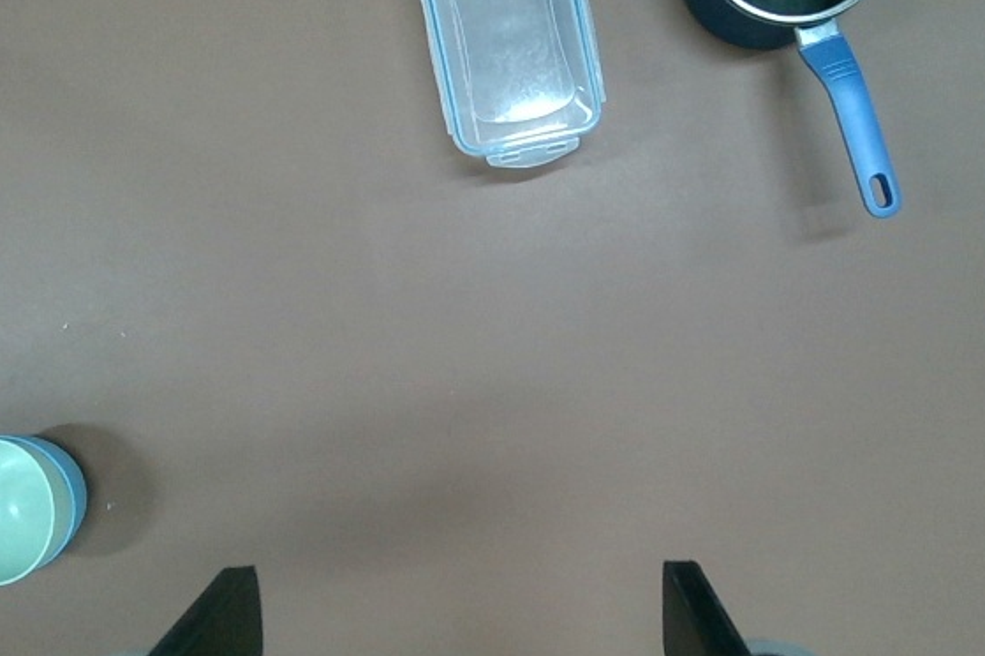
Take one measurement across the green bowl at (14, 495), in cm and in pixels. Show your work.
Actual span ≈ 14.0 cm
Endpoints: (14, 436), (14, 581)
Span in pixels = 581 - 436 = 145 px
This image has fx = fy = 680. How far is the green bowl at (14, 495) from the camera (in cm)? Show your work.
Distance from the camera = focal length · actual span / span in pixels = 680 · 14.0 / 145 = 65.7 cm
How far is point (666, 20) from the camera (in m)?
0.643
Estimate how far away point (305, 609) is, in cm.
69.4
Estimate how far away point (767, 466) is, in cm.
67.4
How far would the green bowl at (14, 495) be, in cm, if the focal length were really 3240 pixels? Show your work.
Distance from the camera = focal length · actual span / span in pixels = 3240 · 14.0 / 145 = 312.8 cm
